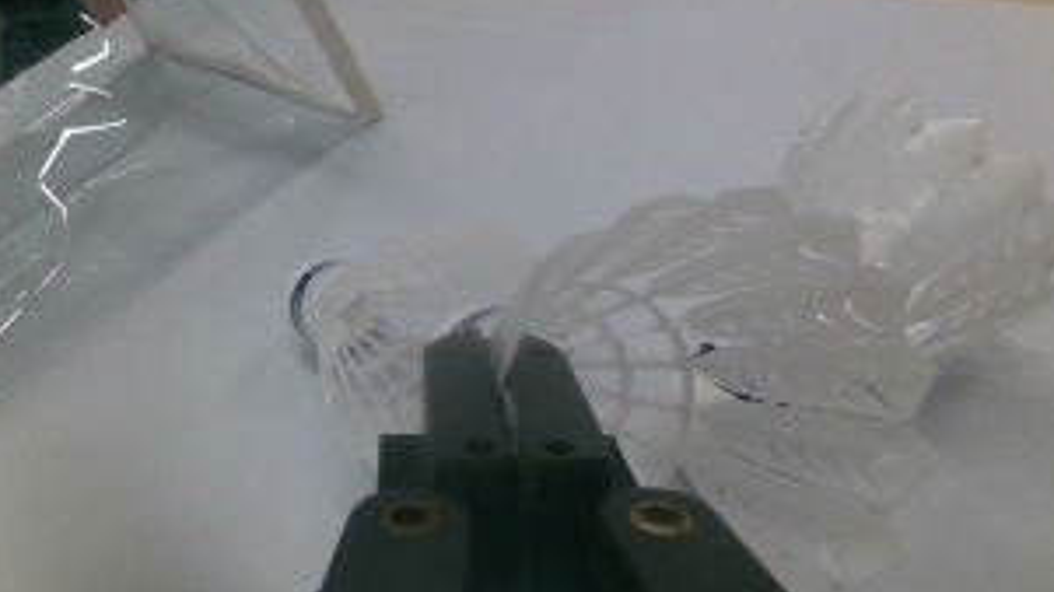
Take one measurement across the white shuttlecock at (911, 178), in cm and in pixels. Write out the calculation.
Physical size ≈ 5.3 cm
Edge pixels: (847, 104), (1029, 313)
Apparent size = √((1029 - 847)² + (313 - 104)²) = 277 px
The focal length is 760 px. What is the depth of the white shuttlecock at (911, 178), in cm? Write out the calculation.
Depth = focal length · physical size / apparent size = 760 · 5.3 / 277 = 14.5 cm
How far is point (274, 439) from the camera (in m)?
0.212
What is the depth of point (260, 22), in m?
0.307
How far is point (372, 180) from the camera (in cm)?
28.5
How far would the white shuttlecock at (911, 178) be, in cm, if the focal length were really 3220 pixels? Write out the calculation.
Depth = focal length · physical size / apparent size = 3220 · 5.3 / 277 = 61.6 cm
